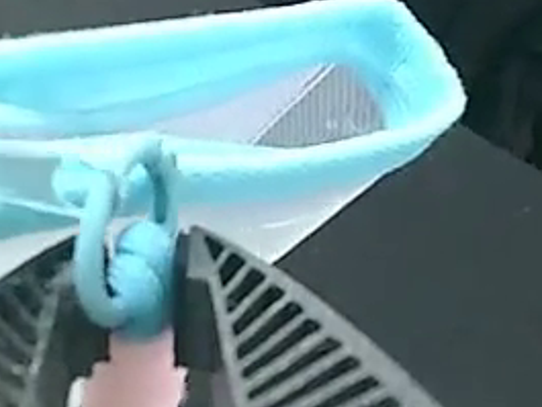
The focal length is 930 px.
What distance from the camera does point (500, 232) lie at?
442 millimetres

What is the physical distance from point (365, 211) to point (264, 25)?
260 millimetres

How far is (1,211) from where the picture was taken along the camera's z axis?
0.474 ft

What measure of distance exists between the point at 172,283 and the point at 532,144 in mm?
803

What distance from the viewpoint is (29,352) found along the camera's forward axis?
0.340 feet

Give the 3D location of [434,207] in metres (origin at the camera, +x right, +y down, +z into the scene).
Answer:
(0.076, 0.001, 0.441)

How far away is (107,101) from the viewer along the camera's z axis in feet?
0.526

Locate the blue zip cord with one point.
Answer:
(111, 260)

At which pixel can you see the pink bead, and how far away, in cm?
(123, 399), 14.2 cm

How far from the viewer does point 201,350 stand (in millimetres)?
124

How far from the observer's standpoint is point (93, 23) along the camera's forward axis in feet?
1.530

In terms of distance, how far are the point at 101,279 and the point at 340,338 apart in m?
0.036

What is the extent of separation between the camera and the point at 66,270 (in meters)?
0.125

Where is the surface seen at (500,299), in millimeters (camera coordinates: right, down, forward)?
(97, 40, 412)

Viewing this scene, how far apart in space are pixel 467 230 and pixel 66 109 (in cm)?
30.7

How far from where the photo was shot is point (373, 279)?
0.400 metres
